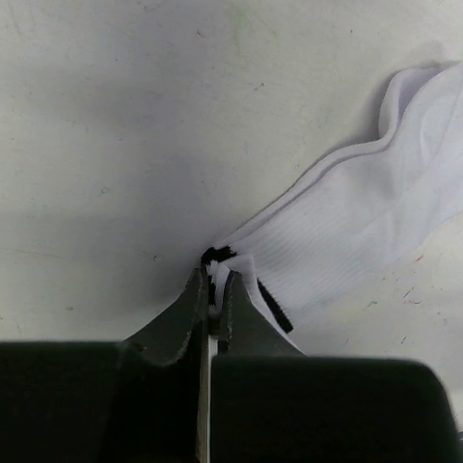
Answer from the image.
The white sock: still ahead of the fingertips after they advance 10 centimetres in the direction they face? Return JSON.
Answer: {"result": false}
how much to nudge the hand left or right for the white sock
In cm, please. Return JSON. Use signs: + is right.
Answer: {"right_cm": 11.5}
